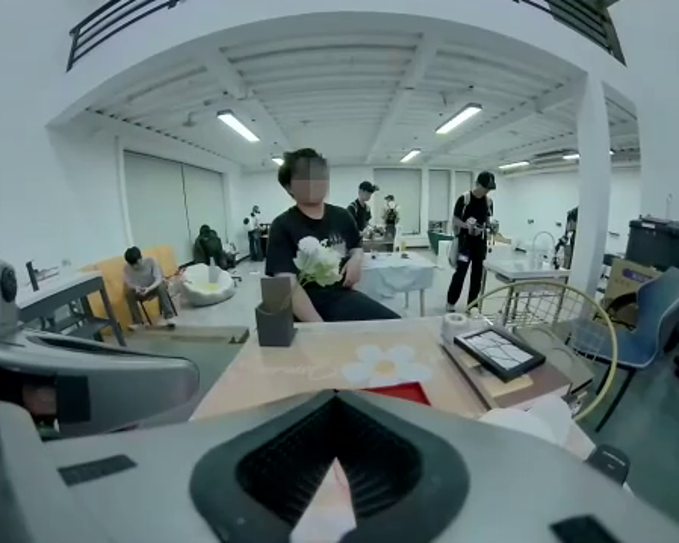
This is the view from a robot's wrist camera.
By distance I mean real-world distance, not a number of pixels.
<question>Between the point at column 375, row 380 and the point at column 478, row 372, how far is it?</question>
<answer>18.5cm.</answer>
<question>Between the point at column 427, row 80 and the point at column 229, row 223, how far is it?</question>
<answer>475.2cm.</answer>
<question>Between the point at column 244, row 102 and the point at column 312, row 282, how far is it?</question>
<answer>276.1cm.</answer>
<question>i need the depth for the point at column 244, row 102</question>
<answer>235.2cm.</answer>
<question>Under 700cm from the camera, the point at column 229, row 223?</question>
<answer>Yes.</answer>
